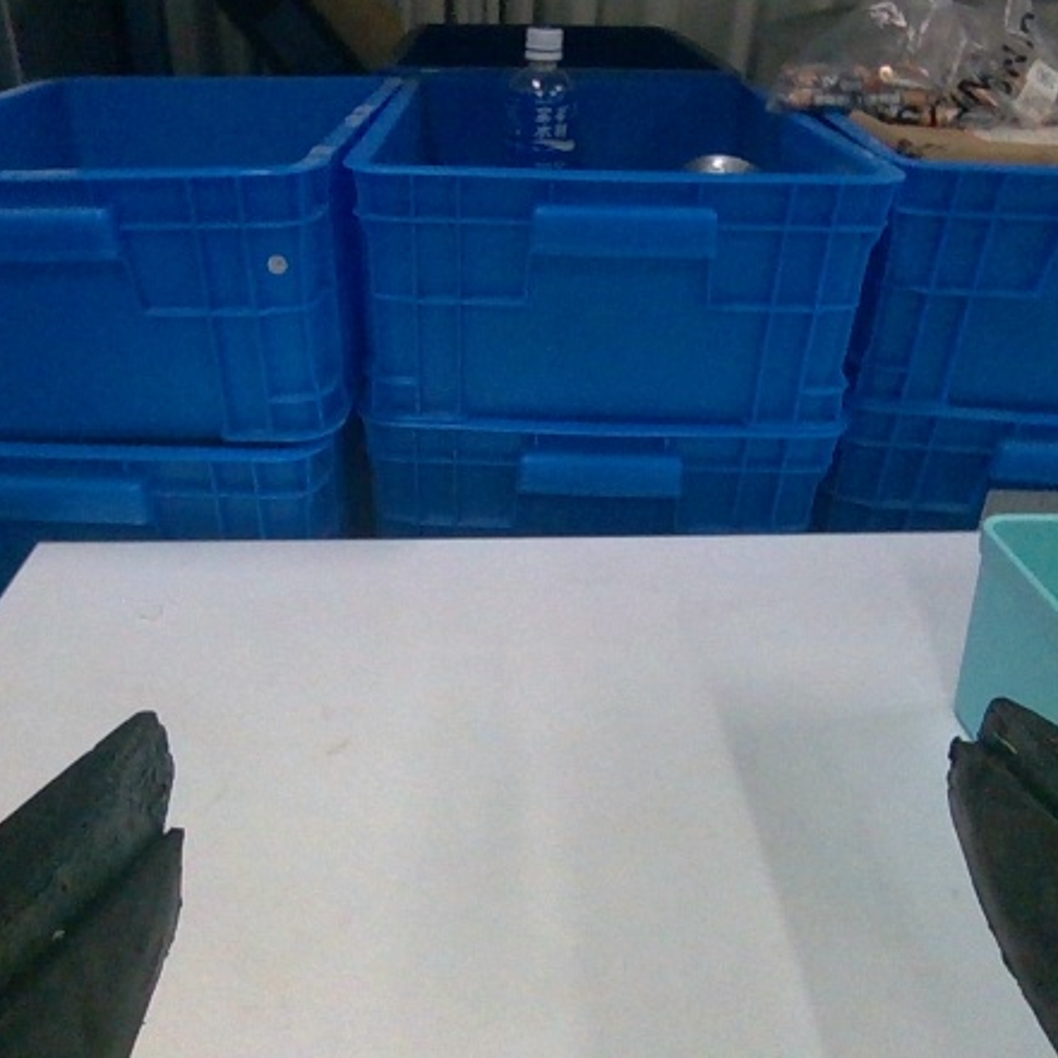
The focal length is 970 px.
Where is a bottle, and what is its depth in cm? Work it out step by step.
Position in the image: (540, 104)
Edges: (507, 98), (574, 98)
Size in pixels = 574 − 507 = 67 px
True size ≈ 5.8 cm
Distance from the camera = focal length × true size ÷ size in pixels = 970 × 5.8 ÷ 67 = 84.0 cm
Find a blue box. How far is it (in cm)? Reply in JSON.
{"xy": [101, 260], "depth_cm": 51.9}
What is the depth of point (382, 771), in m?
0.434
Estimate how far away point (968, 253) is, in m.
0.598
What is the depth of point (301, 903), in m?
0.373
